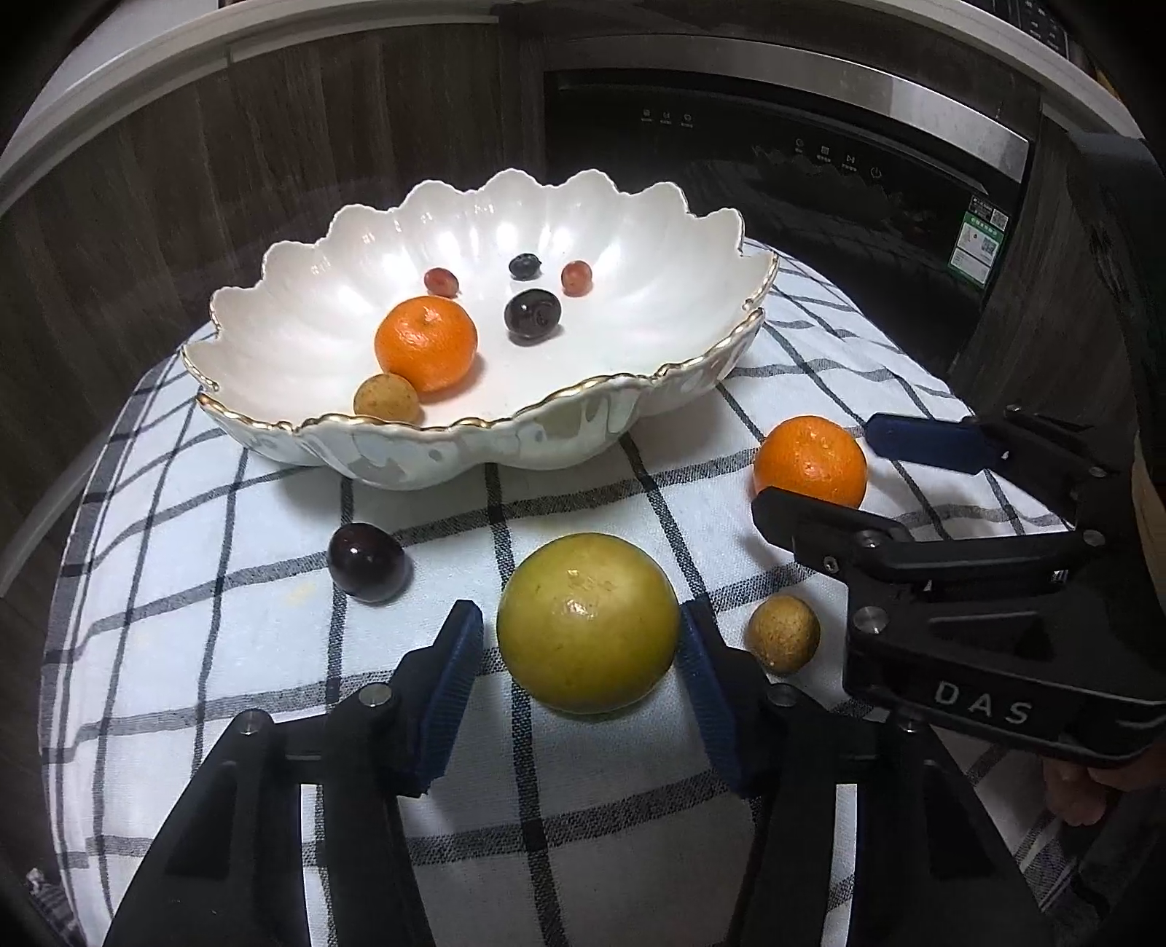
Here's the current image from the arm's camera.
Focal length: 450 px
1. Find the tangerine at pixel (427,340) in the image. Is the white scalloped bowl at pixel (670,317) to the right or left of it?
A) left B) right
B
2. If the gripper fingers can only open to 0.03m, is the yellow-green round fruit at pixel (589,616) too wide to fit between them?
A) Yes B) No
A
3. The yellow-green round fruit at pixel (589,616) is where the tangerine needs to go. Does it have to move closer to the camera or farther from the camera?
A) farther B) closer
B
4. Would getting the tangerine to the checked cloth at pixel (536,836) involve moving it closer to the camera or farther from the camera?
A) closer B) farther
A
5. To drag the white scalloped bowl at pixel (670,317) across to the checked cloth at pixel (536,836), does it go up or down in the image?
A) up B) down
B
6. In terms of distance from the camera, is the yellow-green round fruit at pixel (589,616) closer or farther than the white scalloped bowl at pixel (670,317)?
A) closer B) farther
A
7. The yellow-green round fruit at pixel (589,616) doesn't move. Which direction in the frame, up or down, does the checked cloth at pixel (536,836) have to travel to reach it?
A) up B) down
A
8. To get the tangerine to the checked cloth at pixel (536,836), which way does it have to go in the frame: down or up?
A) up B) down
B
